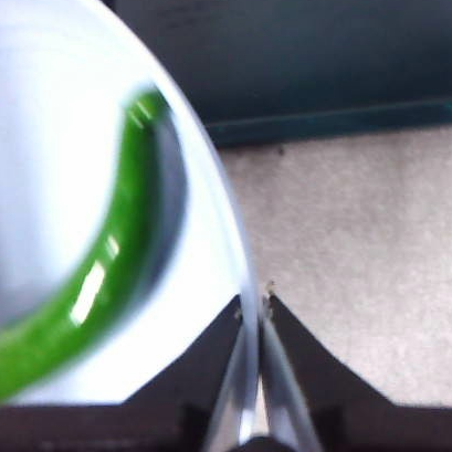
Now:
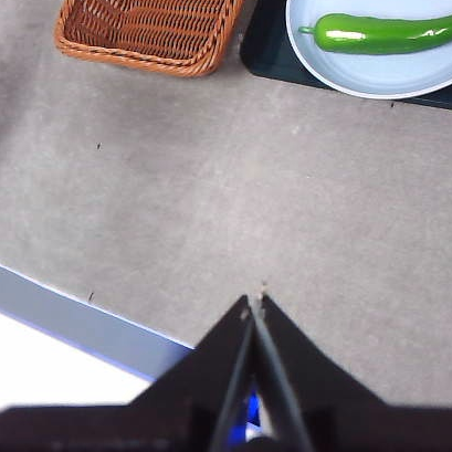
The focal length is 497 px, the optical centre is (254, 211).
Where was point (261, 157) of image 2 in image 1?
hidden
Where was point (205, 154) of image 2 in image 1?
hidden
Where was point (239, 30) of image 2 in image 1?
hidden
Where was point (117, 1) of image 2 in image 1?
out of view
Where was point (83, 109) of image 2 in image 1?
out of view
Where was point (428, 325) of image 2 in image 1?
out of view
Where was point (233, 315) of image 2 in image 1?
on the gripper
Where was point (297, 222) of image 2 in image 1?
hidden
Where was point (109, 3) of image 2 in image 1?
out of view
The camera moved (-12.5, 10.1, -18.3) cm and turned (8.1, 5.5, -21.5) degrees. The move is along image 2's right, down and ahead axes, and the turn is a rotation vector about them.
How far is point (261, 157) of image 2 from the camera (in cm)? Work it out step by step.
Match in image 1: hidden, so can't triangulate
Estimated depth: about 46.1 cm
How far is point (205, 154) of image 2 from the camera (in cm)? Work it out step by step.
Match in image 1: hidden, so can't triangulate
Estimated depth: about 48.2 cm
